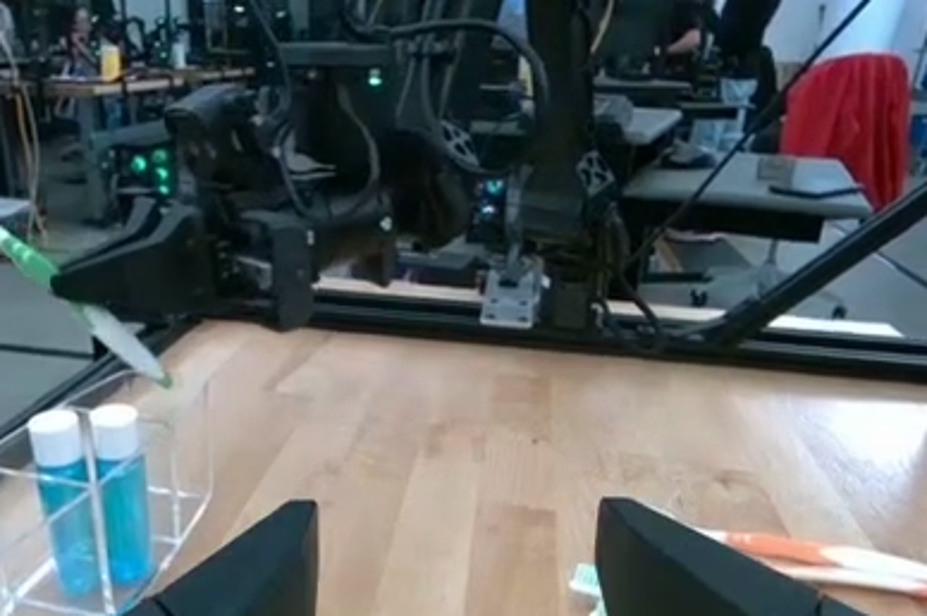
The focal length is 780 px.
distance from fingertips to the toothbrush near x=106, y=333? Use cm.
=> 31.2 cm
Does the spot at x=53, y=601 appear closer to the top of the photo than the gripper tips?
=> no
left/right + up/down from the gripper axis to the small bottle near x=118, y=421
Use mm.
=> 135 mm to the left / 83 mm down
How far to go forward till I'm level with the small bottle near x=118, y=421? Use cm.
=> 24.0 cm
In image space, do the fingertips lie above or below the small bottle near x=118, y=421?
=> below
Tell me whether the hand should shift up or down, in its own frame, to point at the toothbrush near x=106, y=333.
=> down
